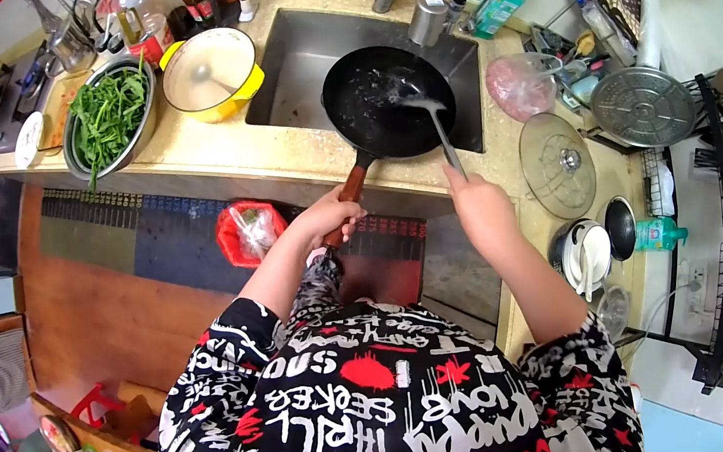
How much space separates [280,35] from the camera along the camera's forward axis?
756mm

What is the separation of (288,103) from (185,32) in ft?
1.288

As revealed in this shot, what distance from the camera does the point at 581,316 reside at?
1.049 ft

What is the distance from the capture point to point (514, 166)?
27.61 inches

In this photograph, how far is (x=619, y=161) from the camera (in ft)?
2.506

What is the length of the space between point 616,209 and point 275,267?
0.939 m

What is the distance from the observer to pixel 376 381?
0.865 ft

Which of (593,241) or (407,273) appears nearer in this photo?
(593,241)

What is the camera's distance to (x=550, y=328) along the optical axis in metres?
0.334

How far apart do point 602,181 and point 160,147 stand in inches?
47.80

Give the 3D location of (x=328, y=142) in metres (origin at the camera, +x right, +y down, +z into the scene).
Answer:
(-0.071, -0.176, 0.628)

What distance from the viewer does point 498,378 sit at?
25.9cm

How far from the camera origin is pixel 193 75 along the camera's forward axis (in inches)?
22.12

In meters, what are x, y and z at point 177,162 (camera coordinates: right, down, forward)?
(-0.414, -0.139, 0.585)

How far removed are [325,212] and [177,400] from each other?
0.340 metres

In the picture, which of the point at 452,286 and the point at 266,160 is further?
the point at 452,286

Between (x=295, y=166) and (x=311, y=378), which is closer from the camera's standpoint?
(x=311, y=378)

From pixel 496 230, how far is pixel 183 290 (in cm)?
155.6

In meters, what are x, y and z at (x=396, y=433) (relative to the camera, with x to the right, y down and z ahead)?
(0.026, 0.172, 0.210)

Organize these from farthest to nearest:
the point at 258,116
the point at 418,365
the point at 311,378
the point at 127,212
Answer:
1. the point at 127,212
2. the point at 258,116
3. the point at 418,365
4. the point at 311,378

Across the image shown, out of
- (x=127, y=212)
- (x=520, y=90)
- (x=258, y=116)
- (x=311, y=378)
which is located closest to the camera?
(x=311, y=378)

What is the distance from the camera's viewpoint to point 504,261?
0.363 meters

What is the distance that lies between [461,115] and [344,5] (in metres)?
0.457
